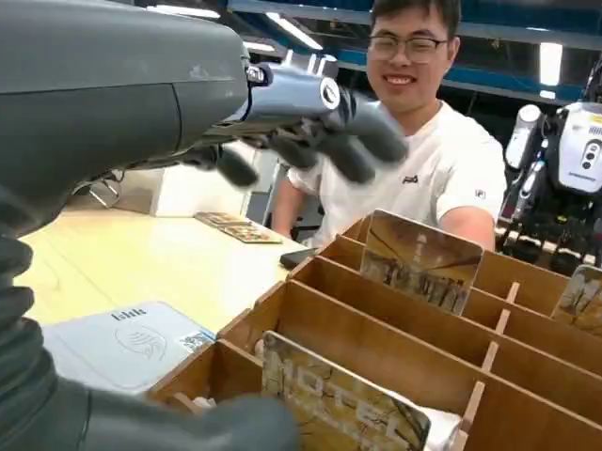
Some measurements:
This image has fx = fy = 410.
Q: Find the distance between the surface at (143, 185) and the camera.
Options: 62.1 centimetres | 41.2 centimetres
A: 62.1 centimetres
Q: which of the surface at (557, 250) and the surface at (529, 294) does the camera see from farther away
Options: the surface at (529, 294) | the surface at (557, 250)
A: the surface at (557, 250)
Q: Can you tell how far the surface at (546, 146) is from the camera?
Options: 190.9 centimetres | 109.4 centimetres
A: 190.9 centimetres
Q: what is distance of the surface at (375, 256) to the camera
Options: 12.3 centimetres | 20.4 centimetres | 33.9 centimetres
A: 20.4 centimetres
